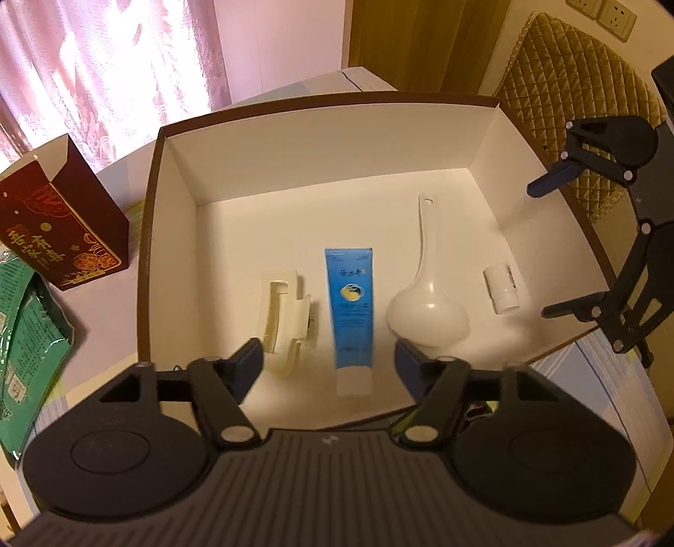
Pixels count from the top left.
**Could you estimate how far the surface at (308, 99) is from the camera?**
I'd estimate 24.3 cm.

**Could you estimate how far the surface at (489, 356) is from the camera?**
I'd estimate 26.0 cm.

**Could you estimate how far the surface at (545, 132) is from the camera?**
I'd estimate 57.7 cm.

